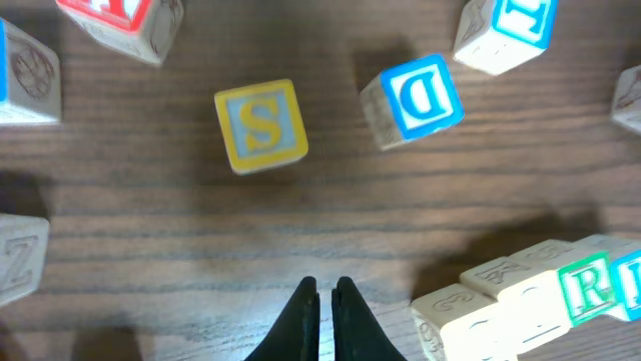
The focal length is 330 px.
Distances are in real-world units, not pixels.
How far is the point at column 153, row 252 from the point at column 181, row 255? 12 millimeters.
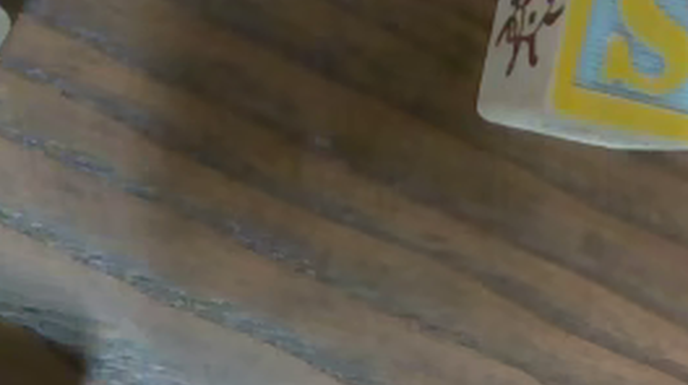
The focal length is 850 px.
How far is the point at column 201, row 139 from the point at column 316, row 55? 24 millimeters.
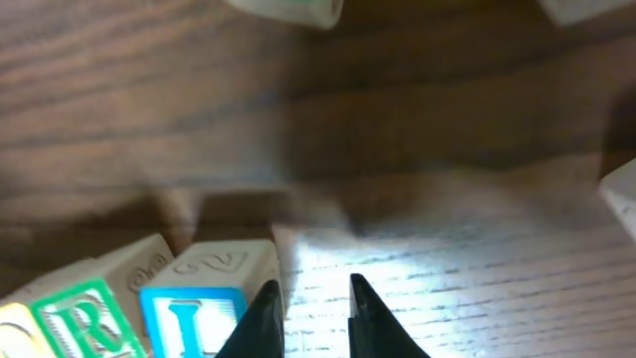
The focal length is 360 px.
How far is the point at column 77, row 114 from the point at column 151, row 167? 31 millimeters.
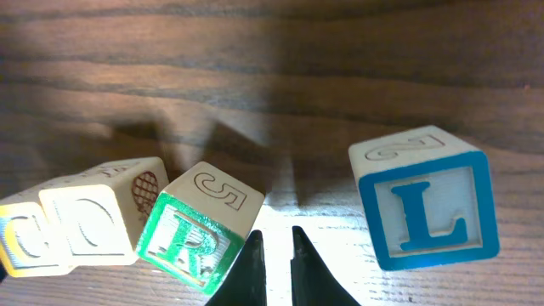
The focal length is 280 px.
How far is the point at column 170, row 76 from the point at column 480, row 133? 110 millimeters.
